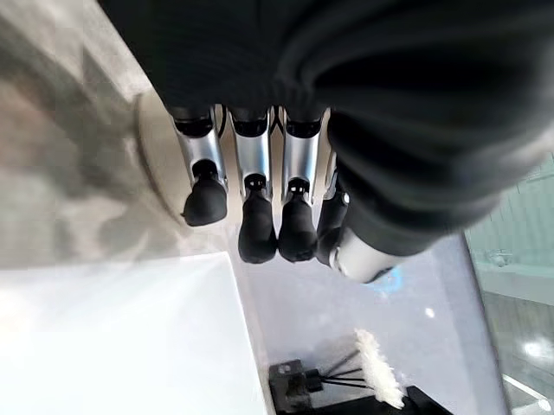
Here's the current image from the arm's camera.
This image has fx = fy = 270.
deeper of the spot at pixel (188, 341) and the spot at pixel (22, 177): the spot at pixel (188, 341)
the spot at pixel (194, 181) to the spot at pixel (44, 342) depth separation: 6 cm
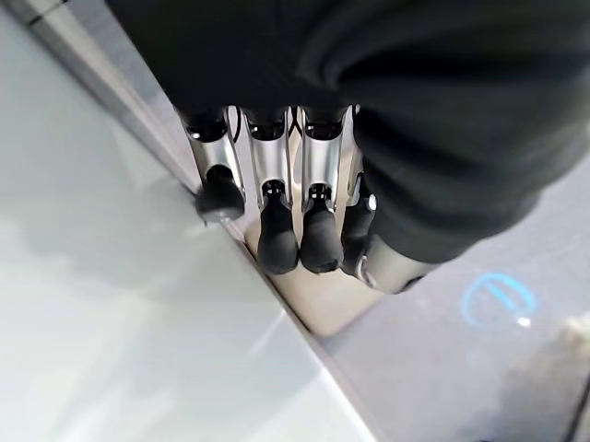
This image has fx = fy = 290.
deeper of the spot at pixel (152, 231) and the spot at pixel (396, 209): the spot at pixel (152, 231)
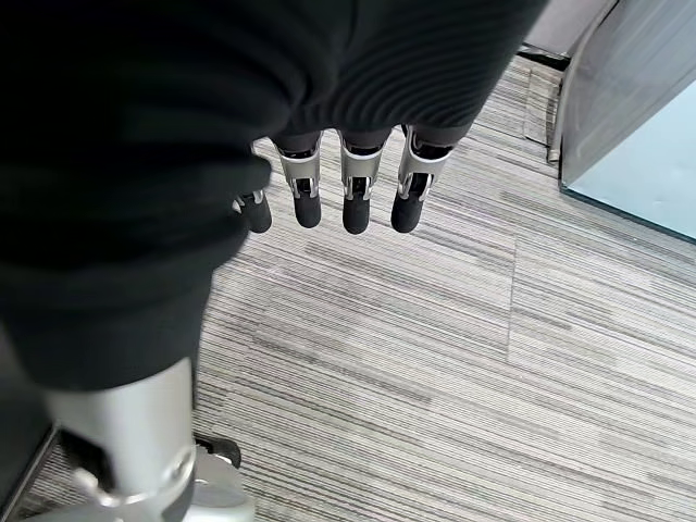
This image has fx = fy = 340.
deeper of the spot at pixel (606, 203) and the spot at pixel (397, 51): the spot at pixel (606, 203)
